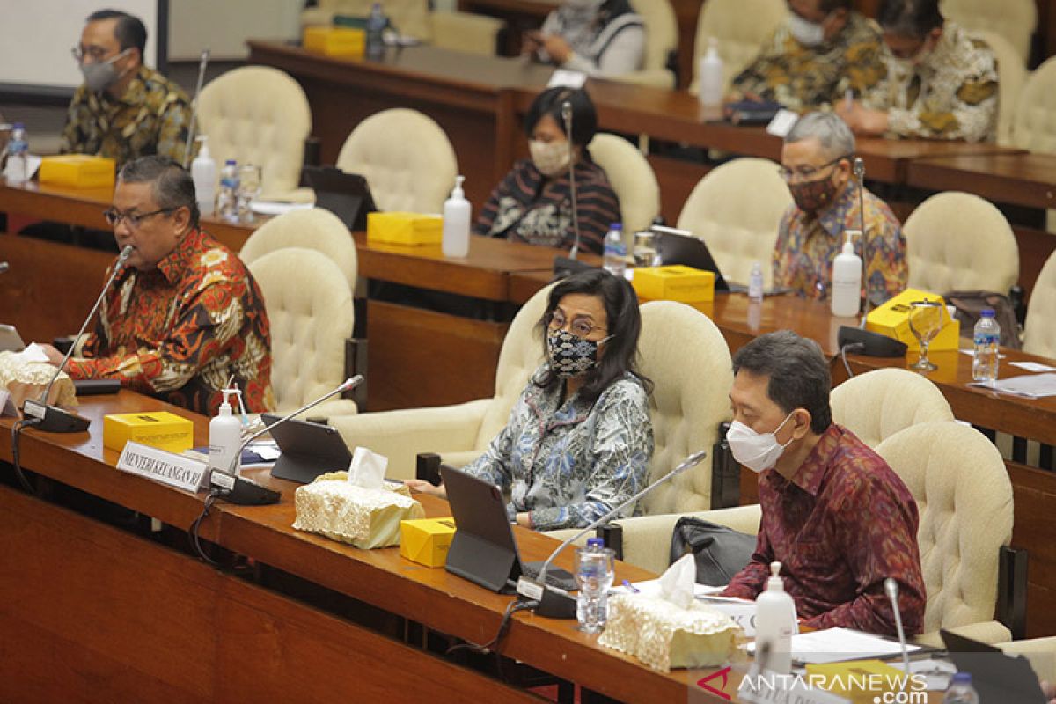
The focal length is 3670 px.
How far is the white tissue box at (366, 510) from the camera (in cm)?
669.9
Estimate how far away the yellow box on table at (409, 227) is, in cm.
1181.2
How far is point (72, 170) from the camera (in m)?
13.492
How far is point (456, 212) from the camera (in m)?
11.555
